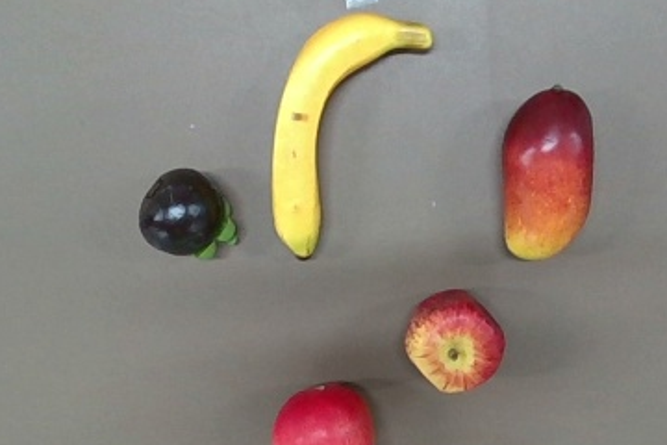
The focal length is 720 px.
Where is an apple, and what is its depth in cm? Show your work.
Position in the image: (454, 338)
Endpoints: (417, 305), (489, 377)
Span in pixels = √((489 - 417)² + (377 - 305)²) = 102 px
Actual span ≈ 7.1 cm
Depth = focal length · actual span / span in pixels = 720 · 7.1 / 102 = 50.1 cm
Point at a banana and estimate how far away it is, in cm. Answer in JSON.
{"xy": [354, 39], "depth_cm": 50.1}
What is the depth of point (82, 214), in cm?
55.5
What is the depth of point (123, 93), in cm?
54.1
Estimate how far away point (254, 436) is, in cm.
57.8
